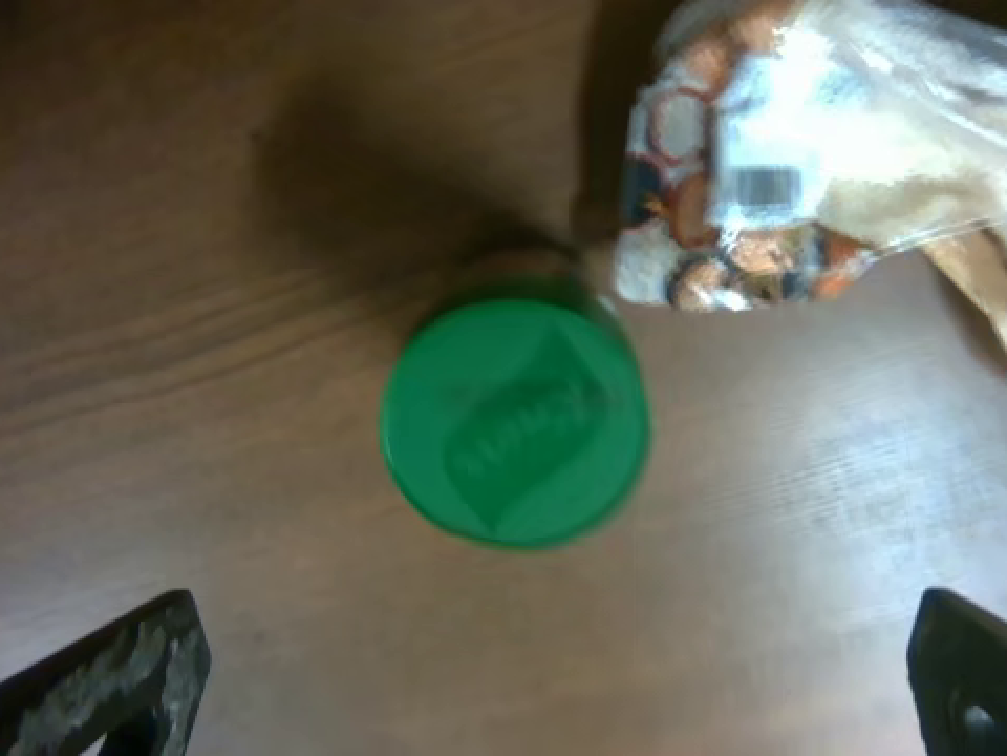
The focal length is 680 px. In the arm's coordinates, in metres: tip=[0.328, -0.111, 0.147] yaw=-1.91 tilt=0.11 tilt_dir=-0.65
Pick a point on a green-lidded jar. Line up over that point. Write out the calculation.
Green-lidded jar: pixel (515, 406)
Where the gripper would land: (553, 426)
Gap right in the picture: about -0.009 m
Gap up in the picture: about 0.005 m
Picture right, in the arm's axes = (cos(yaw), sin(yaw)) = (cos(-1.91), sin(-1.91)) = (-0.333, -0.943)
Picture up, in the arm's axes = (-sin(yaw), cos(yaw)) = (0.943, -0.333)
Move = gap right * picture right + gap up * picture up = -0.009 * (-0.333, -0.943) + 0.005 * (0.943, -0.333) = (0.008, 0.007) m
Goal = tip + move = (0.328, -0.111) + (0.008, 0.007) = (0.336, -0.104) m
Distance to move = sqrt(0.008^2 + 0.007^2) = 0.011 m
Already lined up (within 0.02 m)? 0.011 < 0.02, so yes
